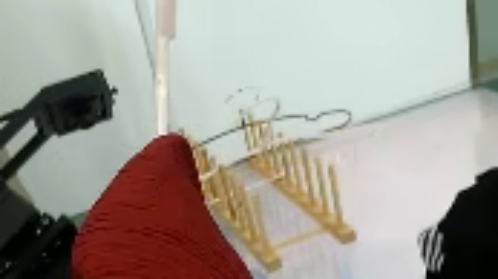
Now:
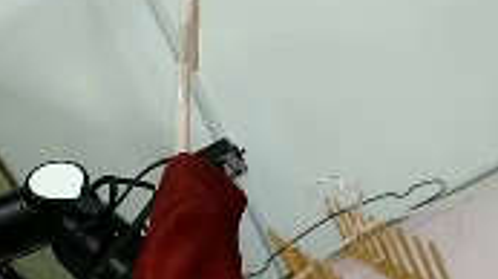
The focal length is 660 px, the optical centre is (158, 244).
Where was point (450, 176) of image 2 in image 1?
[357, 110]
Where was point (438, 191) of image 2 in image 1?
[346, 120]
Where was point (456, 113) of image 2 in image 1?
[378, 48]
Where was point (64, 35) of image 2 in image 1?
out of view
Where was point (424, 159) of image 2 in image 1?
[339, 87]
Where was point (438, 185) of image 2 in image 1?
[346, 115]
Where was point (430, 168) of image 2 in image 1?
[343, 97]
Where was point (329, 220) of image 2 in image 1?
[239, 129]
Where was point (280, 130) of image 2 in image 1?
[211, 29]
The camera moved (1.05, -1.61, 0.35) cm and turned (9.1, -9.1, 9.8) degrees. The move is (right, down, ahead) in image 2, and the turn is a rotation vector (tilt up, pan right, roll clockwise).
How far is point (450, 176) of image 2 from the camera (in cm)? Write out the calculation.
Match in image 1: (357, 110)
Lens distortion: small
With the camera's turn undone = (357, 110) rotated by (-9.1, 9.1, -9.8) degrees = (453, 170)
Shift in y = 170 - 176 = -6 px, too small to triangulate
Depth: about 126.4 cm
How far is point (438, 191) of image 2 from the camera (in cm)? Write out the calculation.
Match in image 1: (346, 120)
Lens distortion: small
With the camera's turn undone = (346, 120) rotated by (-9.1, 9.1, -9.8) degrees = (444, 182)
Shift in y = 182 - 191 = -9 px, too small to triangulate
Depth: about 126.5 cm
